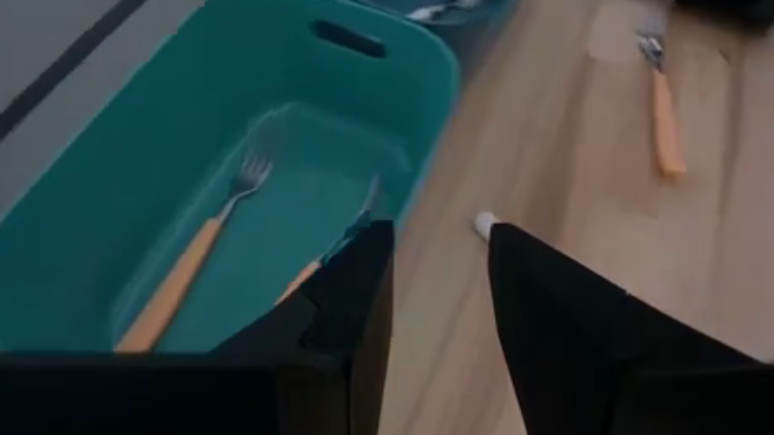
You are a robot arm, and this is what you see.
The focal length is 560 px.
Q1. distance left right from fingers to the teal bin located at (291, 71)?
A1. It comes to 99 mm left.

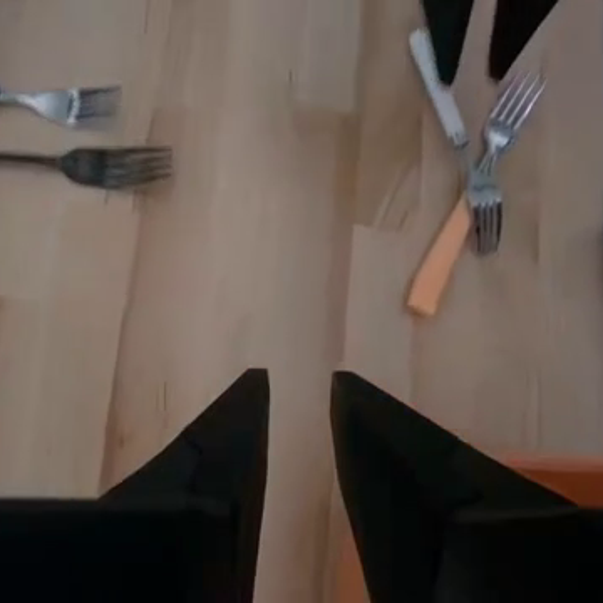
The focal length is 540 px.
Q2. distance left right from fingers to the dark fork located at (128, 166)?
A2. It comes to 95 mm left.

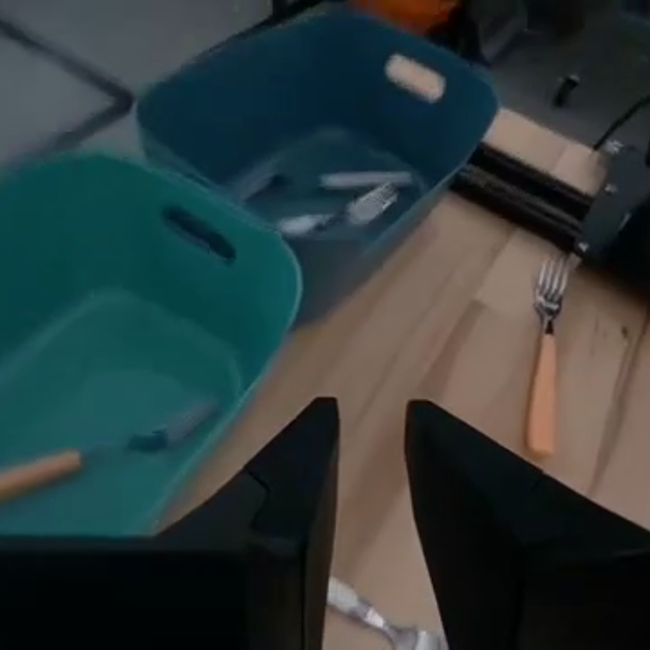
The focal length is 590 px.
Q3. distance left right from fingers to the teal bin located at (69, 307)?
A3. It comes to 195 mm left.

